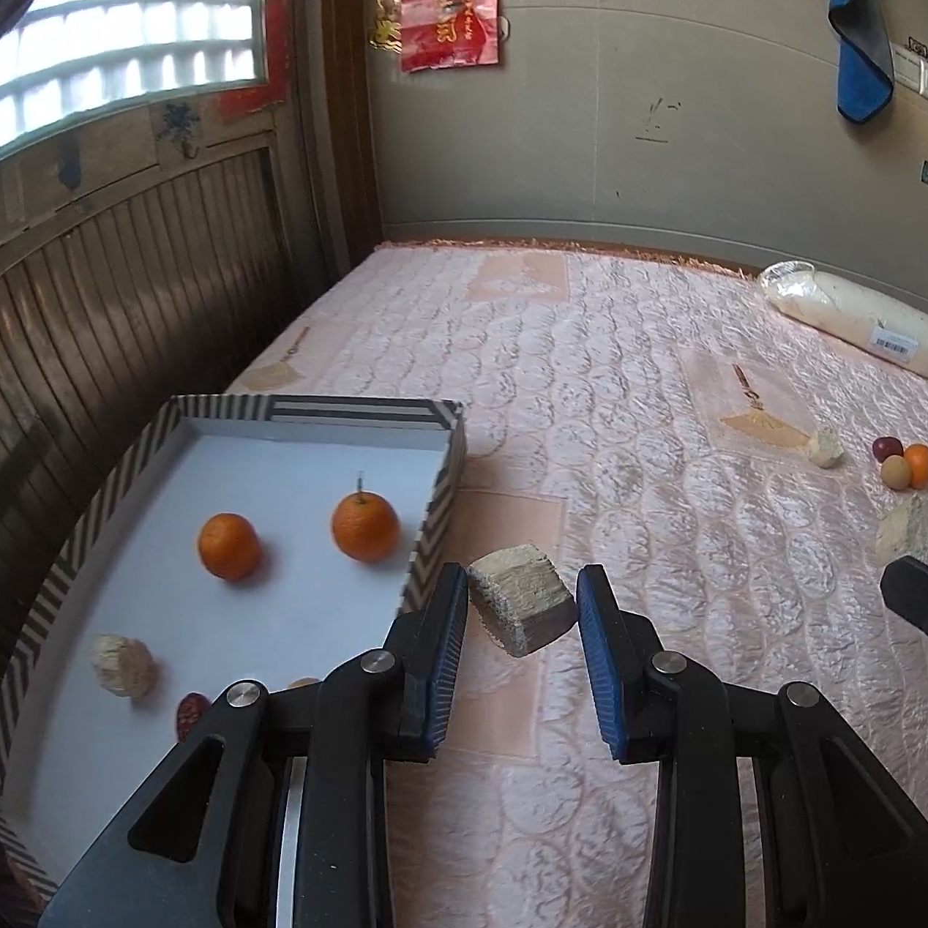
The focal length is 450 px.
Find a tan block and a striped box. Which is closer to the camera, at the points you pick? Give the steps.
Tan block: pixel (522, 610), depth ~ 10.8 cm
Striped box: pixel (446, 499), depth ~ 21.2 cm
Compare the depths: 10.8 < 21.2
Answer: tan block
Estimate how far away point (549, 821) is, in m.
0.127
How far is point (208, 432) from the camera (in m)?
0.272
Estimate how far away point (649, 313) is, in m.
0.402
